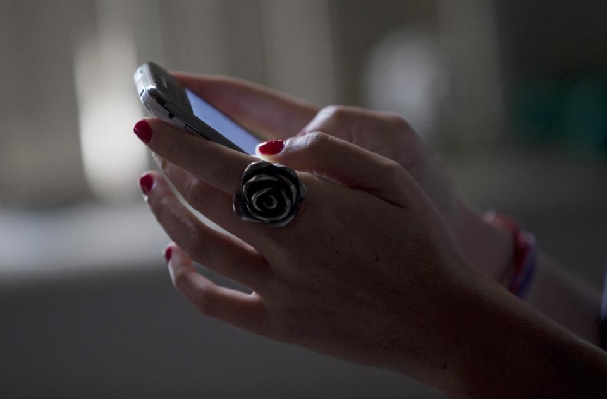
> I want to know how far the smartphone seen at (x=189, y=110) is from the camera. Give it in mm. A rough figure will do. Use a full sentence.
The smartphone seen at (x=189, y=110) lies at roughly 397 mm from the camera.
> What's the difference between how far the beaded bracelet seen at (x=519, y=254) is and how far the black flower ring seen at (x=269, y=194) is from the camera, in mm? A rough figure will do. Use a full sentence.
The beaded bracelet seen at (x=519, y=254) is more remote from the camera than the black flower ring seen at (x=269, y=194) by 190 mm.
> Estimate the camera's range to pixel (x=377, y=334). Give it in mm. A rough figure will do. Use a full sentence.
In this image, the depth of pixel (x=377, y=334) is roughly 386 mm.
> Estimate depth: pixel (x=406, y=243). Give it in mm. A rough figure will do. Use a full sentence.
Pixel (x=406, y=243) has a depth from the camera of 376 mm.
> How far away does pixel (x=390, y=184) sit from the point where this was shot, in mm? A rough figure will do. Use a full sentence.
The photo places pixel (x=390, y=184) at a depth of 373 mm.
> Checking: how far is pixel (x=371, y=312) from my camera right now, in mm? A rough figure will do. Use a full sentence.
From where the picture was taken, pixel (x=371, y=312) is about 381 mm away.
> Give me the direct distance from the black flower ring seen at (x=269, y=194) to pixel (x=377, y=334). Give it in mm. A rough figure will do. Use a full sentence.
The 3D distance between the black flower ring seen at (x=269, y=194) and pixel (x=377, y=334) comes to 88 mm.
